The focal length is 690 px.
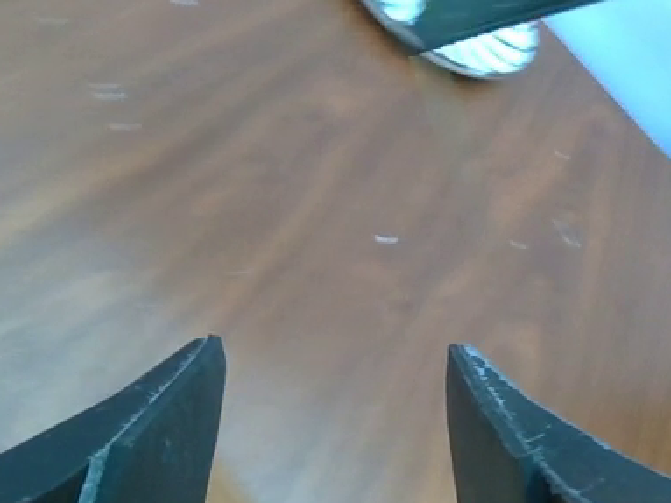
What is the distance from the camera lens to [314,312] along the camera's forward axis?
0.377 meters

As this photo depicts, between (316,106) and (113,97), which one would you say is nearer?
(113,97)

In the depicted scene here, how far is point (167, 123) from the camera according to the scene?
0.380m

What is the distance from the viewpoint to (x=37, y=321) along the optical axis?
301 millimetres

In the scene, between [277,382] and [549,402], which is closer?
[277,382]

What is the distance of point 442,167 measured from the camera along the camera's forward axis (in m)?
0.487

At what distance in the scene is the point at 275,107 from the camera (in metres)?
0.427

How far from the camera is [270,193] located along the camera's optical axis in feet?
1.301

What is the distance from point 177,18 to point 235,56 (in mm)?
41

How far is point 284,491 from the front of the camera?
12.80 inches

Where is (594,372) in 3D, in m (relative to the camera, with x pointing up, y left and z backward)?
(-0.086, -0.185, -0.479)

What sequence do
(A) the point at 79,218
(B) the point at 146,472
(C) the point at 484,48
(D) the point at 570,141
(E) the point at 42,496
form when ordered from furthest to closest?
(D) the point at 570,141
(C) the point at 484,48
(A) the point at 79,218
(B) the point at 146,472
(E) the point at 42,496

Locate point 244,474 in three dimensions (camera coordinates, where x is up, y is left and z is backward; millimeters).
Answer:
(-103, 42, -319)

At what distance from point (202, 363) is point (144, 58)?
305 mm

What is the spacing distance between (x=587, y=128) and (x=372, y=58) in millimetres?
243

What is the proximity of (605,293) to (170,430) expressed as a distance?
1.584 ft

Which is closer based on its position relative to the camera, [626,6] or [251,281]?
[251,281]

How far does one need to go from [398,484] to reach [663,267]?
363 mm

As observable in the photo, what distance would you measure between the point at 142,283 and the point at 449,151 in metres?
0.258

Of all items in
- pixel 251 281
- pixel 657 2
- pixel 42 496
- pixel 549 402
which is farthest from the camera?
pixel 657 2

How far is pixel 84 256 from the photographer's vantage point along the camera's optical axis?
1.064 feet

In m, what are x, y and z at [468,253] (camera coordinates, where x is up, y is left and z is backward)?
(-0.001, -0.091, -0.463)

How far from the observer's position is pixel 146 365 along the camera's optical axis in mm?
318
